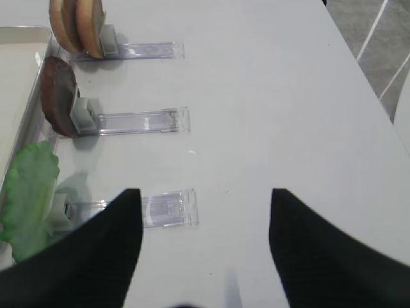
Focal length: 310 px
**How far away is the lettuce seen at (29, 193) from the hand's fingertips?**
approximately 20.2 centimetres

